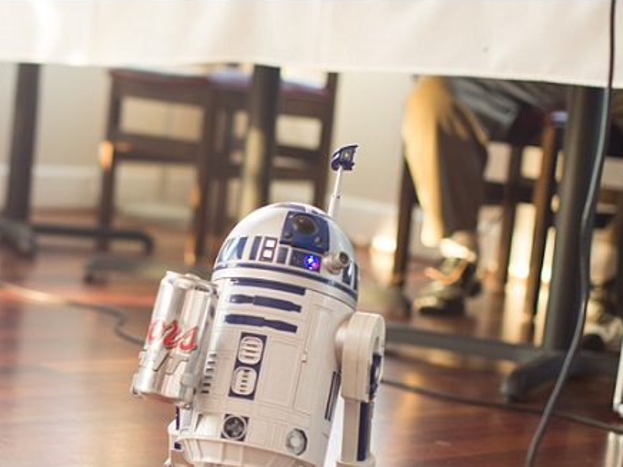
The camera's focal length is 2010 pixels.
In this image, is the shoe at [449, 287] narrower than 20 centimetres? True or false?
True
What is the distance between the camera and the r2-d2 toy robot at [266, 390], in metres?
2.019
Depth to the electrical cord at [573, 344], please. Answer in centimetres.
190.7
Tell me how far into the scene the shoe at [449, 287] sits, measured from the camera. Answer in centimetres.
420.2
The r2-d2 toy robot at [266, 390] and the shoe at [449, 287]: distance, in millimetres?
2265
